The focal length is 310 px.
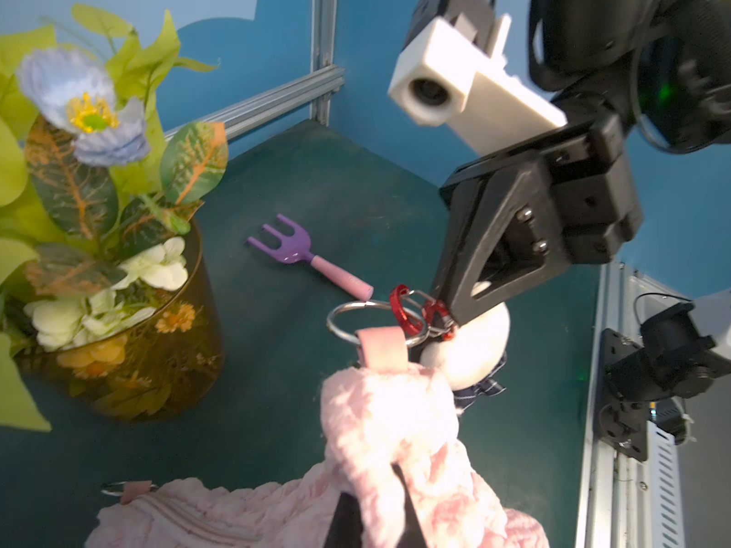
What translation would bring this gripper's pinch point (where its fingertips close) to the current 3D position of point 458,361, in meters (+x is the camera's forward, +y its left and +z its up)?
(0.067, -0.045, 0.013)

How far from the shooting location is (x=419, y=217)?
596 millimetres

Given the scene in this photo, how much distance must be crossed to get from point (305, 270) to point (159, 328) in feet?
0.811

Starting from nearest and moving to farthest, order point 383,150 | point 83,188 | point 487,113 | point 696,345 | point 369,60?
1. point 487,113
2. point 83,188
3. point 696,345
4. point 369,60
5. point 383,150

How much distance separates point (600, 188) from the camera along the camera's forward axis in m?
0.145

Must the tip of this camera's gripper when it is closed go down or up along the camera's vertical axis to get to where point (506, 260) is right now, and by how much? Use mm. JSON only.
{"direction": "up", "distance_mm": 64}

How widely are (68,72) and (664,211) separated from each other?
778mm

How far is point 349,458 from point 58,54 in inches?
9.48

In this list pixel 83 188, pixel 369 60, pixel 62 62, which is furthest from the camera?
pixel 369 60

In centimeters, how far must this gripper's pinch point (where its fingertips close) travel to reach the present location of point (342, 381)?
2.8

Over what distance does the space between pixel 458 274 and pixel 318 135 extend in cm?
62.7

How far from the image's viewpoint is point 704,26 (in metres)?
0.154

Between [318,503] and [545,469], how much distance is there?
1.170ft

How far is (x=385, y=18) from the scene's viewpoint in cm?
60.8

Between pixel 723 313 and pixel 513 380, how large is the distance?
0.236 metres

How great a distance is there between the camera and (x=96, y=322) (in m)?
0.204

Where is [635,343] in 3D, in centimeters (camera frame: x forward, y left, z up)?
(47.7, -44.6, -10.7)

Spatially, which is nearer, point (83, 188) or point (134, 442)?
point (83, 188)

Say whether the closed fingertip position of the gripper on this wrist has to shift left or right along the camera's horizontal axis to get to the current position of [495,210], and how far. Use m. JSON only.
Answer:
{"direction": "right", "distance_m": 0.061}

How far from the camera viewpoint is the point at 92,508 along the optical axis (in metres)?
0.270

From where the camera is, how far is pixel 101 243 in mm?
218

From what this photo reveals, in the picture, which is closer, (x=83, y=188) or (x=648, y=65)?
(x=648, y=65)

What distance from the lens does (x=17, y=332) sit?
0.635 ft

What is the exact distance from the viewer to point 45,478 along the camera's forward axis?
10.94 inches

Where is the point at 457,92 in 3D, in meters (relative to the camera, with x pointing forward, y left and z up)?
(0.136, -0.040, 0.072)

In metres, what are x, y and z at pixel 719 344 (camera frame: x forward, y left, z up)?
(0.314, -0.391, -0.071)

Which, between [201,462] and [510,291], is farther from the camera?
[201,462]
